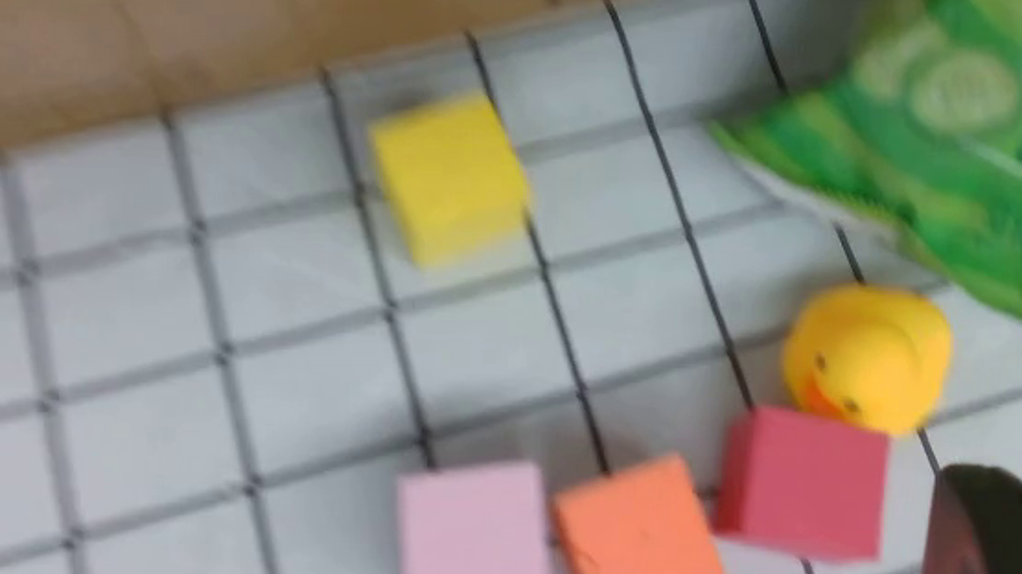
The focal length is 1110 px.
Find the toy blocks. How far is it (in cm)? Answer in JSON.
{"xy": [628, 525], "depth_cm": 30.2}
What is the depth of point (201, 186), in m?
0.354
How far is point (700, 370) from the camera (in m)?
0.357
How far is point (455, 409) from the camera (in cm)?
34.3
